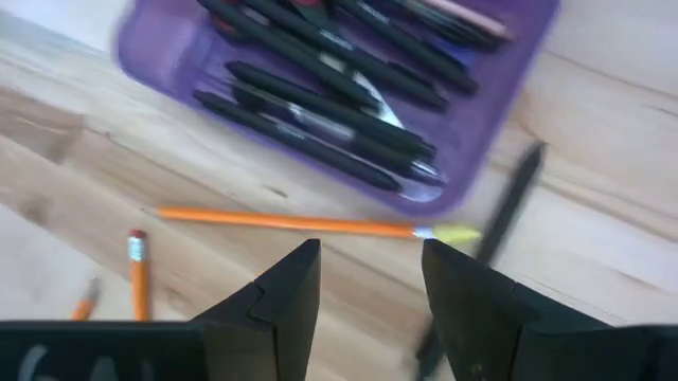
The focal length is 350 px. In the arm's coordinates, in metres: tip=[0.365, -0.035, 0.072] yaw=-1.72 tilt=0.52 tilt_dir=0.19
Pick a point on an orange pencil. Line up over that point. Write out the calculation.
Orange pencil: at (450, 233)
Where the gripper would land: (389, 246)
Offset right in the picture ≈ 0.033 m
Offset up in the picture ≈ 0.007 m
Picture right, in the arm's axes = (cos(yaw), sin(yaw)) = (cos(-1.72), sin(-1.72)) = (-0.149, -0.989)
Picture up, in the arm's axes = (-sin(yaw), cos(yaw)) = (0.989, -0.149)
Move = offset right * picture right + offset up * picture up = 0.033 * (-0.149, -0.989) + 0.007 * (0.989, -0.149) = (0.002, -0.034) m
New position = tip + move = (0.365, -0.035) + (0.002, -0.034) = (0.367, -0.069) m
Distance to move = sqrt(0.002^2 + (-0.034)^2) = 0.034 m
Lined up already (within 0.02 m)? 0.034 >= 0.02, so no
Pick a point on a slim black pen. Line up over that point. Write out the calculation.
Slim black pen: at (255, 100)
Where the gripper would land: (389, 246)
Offset right in the picture ≈ -0.078 m
Offset up in the picture ≈ 0.087 m
Picture right, in the arm's axes = (cos(yaw), sin(yaw)) = (cos(-1.72), sin(-1.72)) = (-0.149, -0.989)
Picture up, in the arm's axes = (-sin(yaw), cos(yaw)) = (0.989, -0.149)
Move = offset right * picture right + offset up * picture up = -0.078 * (-0.149, -0.989) + 0.087 * (0.989, -0.149) = (0.098, 0.064) m
New position = tip + move = (0.365, -0.035) + (0.098, 0.064) = (0.463, 0.029) m
Distance to move = sqrt(0.098^2 + 0.064^2) = 0.117 m
Lined up already (within 0.02 m)? 0.117 >= 0.02, so no
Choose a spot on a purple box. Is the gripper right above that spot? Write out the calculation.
Purple box: at (175, 53)
Where the gripper would land: (389, 246)
Offset right in the picture ≈ -0.139 m
Offset up in the picture ≈ 0.127 m
Picture right, in the arm's axes = (cos(yaw), sin(yaw)) = (cos(-1.72), sin(-1.72)) = (-0.149, -0.989)
Picture up, in the arm's axes = (-sin(yaw), cos(yaw)) = (0.989, -0.149)
Move = offset right * picture right + offset up * picture up = -0.139 * (-0.149, -0.989) + 0.127 * (0.989, -0.149) = (0.146, 0.119) m
New position = tip + move = (0.365, -0.035) + (0.146, 0.119) = (0.511, 0.084) m
Distance to move = sqrt(0.146^2 + 0.119^2) = 0.188 m
Lined up (within 0.02 m)? 0.188 >= 0.02, so no
